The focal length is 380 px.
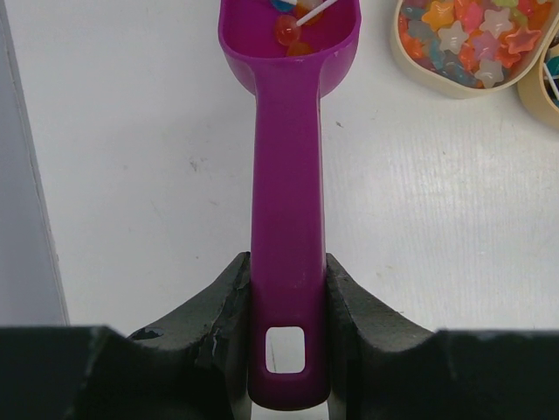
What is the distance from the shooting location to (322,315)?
0.10 metres

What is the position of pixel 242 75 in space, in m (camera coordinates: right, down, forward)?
(-0.014, -0.052, 0.149)

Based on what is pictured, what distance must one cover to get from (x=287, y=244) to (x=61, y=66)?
358mm

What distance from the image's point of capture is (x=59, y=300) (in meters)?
0.41

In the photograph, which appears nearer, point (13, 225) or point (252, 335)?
point (252, 335)

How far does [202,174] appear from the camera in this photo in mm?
350

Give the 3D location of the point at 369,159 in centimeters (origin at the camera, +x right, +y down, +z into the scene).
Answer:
(7.7, -4.3, 32.0)

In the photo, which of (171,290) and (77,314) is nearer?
(171,290)

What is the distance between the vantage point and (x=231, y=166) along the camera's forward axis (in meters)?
0.34

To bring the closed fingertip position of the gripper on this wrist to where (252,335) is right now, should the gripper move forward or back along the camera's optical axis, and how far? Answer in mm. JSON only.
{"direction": "back", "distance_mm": 46}

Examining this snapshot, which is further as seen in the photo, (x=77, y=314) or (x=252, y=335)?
(x=77, y=314)

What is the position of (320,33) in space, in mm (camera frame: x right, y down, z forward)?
(18, -77, 165)

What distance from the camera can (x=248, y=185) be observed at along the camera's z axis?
1.126 ft

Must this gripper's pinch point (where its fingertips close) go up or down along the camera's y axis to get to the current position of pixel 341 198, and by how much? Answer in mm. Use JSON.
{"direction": "up", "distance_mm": 30}

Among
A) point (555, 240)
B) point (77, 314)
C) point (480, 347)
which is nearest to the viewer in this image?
point (480, 347)

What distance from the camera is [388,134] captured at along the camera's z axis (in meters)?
0.31

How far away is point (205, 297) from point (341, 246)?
0.25 m

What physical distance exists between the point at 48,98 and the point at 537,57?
0.41 m

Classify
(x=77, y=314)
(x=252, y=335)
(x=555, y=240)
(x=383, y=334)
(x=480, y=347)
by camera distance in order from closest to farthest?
(x=480, y=347) < (x=383, y=334) < (x=252, y=335) < (x=555, y=240) < (x=77, y=314)

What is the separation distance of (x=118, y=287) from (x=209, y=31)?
0.846 feet

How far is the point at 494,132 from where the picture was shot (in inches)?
11.75

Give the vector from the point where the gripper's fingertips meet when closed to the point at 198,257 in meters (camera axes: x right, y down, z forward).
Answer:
(-0.081, 0.025, 0.213)

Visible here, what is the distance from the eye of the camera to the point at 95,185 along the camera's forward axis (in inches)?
14.68

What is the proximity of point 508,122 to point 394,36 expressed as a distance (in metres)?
0.12

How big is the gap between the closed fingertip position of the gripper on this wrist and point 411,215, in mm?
203

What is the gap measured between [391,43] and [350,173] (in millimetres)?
106

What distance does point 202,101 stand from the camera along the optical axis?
1.118 feet
